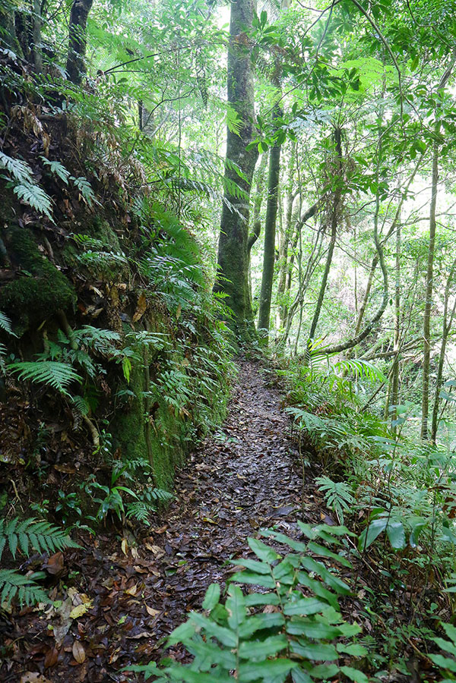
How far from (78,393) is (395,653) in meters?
2.49

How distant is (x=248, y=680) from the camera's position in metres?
0.83

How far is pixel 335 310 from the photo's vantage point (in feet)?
52.4

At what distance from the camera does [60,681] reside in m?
1.70

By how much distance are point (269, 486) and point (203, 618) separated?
8.34 ft

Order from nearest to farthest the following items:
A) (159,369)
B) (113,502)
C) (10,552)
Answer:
(10,552) → (113,502) → (159,369)

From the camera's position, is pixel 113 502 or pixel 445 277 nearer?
pixel 113 502

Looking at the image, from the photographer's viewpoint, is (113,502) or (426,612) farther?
(113,502)

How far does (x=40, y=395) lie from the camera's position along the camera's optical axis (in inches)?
98.1

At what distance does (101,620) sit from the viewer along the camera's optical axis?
2033 millimetres

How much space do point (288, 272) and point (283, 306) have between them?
1.26 metres

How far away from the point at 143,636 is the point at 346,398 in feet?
12.3

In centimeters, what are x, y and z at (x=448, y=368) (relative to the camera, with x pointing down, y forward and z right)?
(87, 1140, 713)

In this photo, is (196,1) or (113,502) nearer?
(113,502)

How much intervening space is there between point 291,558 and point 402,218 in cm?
1143

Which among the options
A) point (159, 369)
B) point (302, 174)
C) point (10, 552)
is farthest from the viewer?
point (302, 174)

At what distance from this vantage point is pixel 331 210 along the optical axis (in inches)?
268

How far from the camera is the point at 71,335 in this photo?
8.95 feet

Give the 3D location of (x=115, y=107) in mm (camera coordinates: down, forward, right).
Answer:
(-2495, 3756, -1193)

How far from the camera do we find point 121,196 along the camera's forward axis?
391 cm

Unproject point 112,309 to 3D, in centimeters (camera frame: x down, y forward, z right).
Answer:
(-29, 316, -103)

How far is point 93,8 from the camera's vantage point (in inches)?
255

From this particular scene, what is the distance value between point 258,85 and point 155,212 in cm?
746
